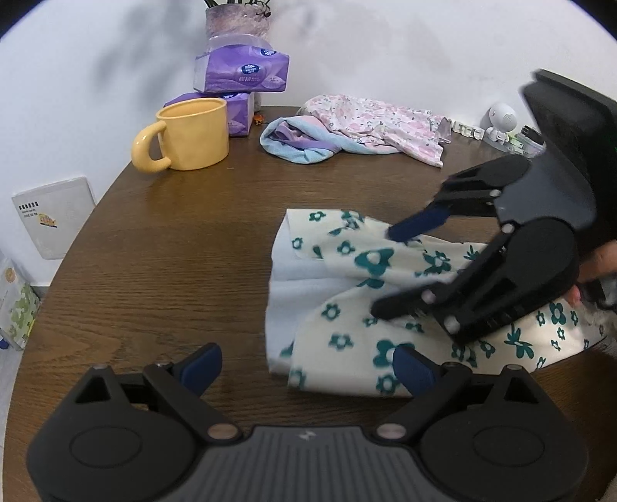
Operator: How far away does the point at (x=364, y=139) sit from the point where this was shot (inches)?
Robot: 16.2 in
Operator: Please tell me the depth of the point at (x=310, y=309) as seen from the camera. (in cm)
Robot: 18.6 cm
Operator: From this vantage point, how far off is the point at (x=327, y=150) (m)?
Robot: 0.356 m
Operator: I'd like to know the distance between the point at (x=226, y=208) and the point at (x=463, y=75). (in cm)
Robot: 69.4 cm
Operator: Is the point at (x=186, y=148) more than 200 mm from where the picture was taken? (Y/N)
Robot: Y
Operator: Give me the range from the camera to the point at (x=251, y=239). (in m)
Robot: 0.248 m
